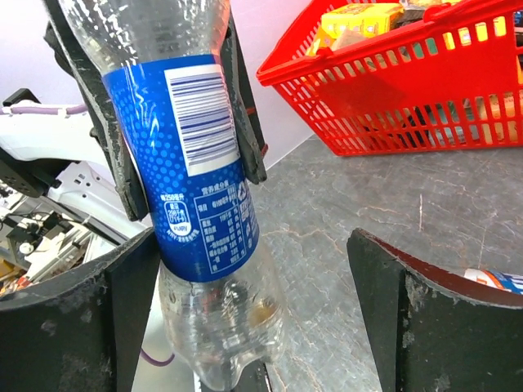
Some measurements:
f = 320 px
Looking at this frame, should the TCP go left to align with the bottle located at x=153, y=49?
Yep.
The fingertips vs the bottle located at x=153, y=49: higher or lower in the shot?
Lower.
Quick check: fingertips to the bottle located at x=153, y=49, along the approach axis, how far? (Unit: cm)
1.4 cm.
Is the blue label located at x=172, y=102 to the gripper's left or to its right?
Left.
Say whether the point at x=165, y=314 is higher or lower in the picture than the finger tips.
Lower.
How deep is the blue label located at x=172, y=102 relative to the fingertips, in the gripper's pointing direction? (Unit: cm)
0.5 cm.
